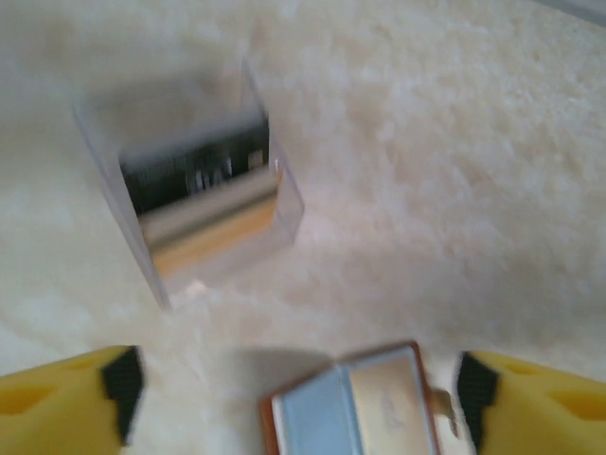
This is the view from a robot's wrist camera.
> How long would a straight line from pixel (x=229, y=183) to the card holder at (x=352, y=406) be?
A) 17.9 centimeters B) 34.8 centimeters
A) 17.9 centimeters
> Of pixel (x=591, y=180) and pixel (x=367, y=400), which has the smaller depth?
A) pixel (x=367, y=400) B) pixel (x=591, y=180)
A) pixel (x=367, y=400)
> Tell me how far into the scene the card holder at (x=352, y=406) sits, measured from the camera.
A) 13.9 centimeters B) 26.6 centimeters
B) 26.6 centimeters
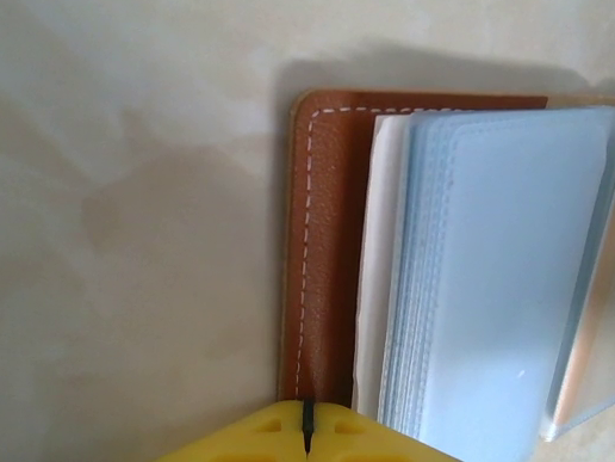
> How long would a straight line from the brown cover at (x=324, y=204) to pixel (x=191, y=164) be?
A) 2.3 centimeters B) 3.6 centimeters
A) 2.3 centimeters
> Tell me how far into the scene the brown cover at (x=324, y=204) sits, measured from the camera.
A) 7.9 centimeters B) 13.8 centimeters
A) 7.9 centimeters
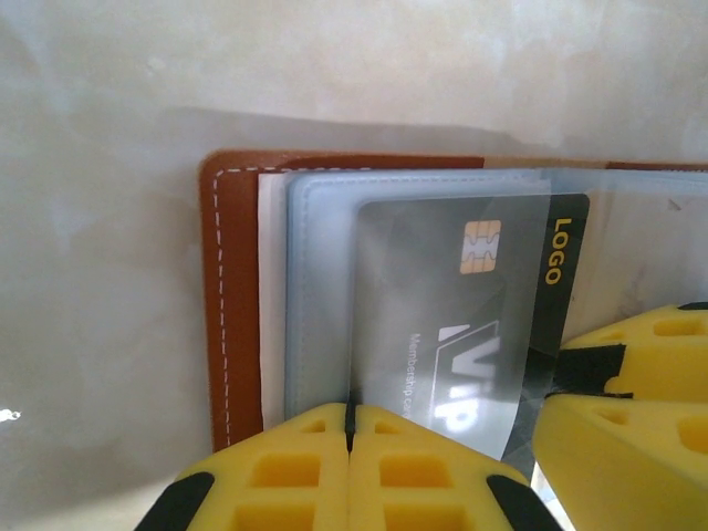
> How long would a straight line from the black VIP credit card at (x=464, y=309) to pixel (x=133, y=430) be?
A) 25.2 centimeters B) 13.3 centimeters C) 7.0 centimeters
C) 7.0 centimeters
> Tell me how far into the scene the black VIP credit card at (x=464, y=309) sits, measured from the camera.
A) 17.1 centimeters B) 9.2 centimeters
B) 9.2 centimeters
